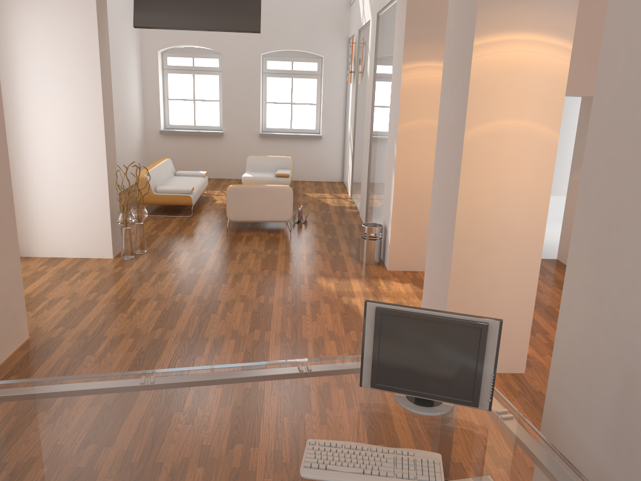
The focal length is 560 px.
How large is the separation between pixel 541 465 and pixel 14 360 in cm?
364

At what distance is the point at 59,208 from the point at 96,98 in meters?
1.30

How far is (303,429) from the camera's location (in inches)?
80.9

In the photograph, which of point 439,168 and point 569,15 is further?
point 439,168

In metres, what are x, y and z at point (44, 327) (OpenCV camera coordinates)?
(-2.26, 0.72, 4.55)

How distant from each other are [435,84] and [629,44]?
13.4 ft

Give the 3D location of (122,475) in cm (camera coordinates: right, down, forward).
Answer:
(-63, 75, 178)

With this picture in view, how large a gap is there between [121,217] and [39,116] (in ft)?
4.41

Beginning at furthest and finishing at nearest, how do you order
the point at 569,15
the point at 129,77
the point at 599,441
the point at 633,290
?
the point at 129,77
the point at 569,15
the point at 599,441
the point at 633,290

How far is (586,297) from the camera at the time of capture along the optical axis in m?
2.08

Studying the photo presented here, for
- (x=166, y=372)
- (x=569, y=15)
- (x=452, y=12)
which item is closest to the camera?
(x=166, y=372)

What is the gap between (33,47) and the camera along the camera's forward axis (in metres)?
5.76

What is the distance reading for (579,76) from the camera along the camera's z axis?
5.84 meters

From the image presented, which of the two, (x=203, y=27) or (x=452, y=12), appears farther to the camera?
(x=203, y=27)

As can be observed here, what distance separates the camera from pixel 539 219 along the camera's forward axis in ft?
12.4

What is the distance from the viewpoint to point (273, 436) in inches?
78.9

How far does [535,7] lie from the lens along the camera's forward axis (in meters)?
3.42

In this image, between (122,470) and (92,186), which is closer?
(122,470)

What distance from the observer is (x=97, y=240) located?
6327 millimetres

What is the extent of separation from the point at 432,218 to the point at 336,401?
241cm

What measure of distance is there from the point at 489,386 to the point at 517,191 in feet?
6.43

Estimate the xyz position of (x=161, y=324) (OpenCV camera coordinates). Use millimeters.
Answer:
(-1343, 707, 4699)

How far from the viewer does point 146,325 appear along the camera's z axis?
465 centimetres
